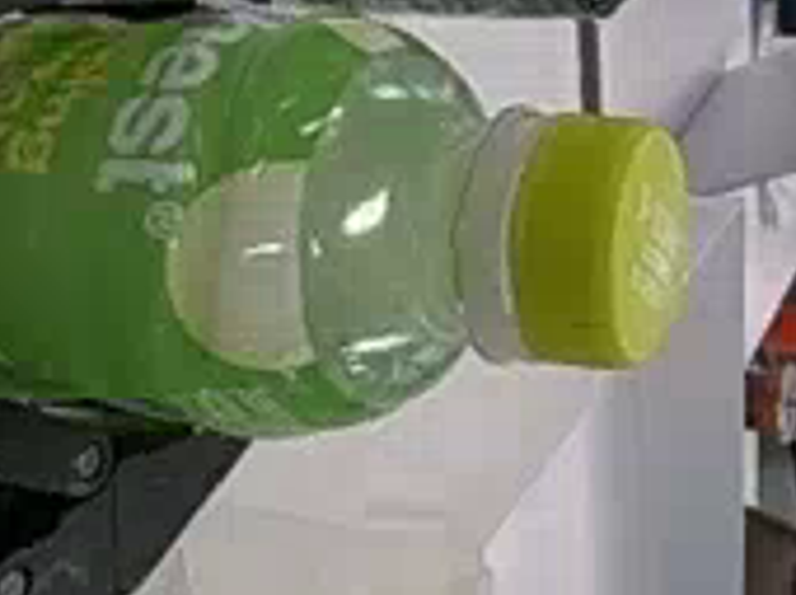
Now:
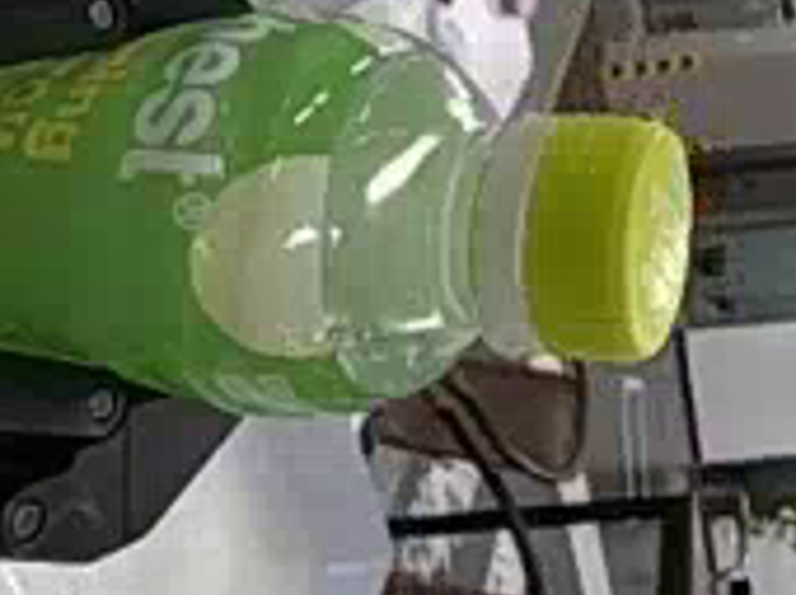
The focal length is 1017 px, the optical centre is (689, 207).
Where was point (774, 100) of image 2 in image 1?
out of view
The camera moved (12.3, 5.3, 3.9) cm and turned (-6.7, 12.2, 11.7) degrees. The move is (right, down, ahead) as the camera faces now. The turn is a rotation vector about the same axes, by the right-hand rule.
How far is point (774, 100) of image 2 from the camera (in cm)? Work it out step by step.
In image 1: out of view, so can't triangulate
Depth: about 783.7 cm
